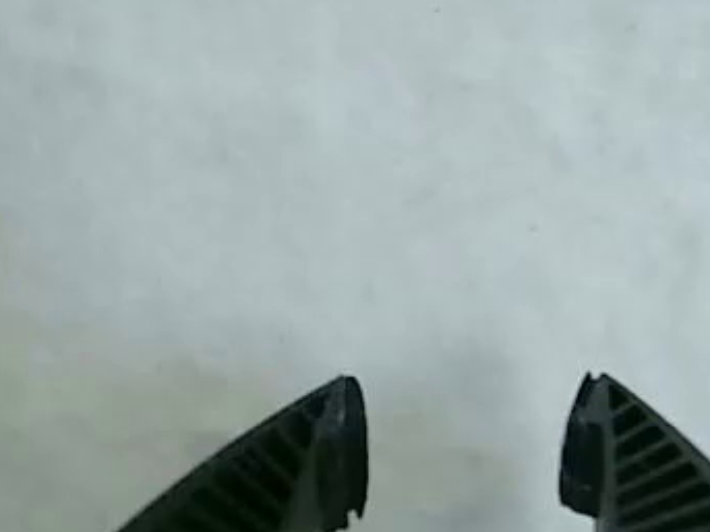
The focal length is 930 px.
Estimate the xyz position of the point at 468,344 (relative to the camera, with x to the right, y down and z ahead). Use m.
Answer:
(0.024, 0.017, 0.196)

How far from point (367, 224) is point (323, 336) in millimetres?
26

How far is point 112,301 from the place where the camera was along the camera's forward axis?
7.74 inches

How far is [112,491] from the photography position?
189 millimetres

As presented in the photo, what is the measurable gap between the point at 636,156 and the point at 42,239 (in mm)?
127

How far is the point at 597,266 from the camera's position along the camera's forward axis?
0.199 m

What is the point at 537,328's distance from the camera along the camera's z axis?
197 mm

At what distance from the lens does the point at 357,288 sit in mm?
198

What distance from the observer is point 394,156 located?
0.664 feet

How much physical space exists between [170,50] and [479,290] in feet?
0.272

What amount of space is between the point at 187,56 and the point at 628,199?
9.9cm

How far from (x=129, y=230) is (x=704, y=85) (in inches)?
5.07

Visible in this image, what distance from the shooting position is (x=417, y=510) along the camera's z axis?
7.48 inches

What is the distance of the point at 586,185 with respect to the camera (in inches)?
7.93

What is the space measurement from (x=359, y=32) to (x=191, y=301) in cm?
6.8

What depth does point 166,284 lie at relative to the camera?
0.648ft

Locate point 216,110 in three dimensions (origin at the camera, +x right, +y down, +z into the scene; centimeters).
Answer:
(-2.9, -3.3, 20.3)

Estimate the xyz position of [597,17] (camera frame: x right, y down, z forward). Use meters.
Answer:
(0.054, -0.055, 0.207)
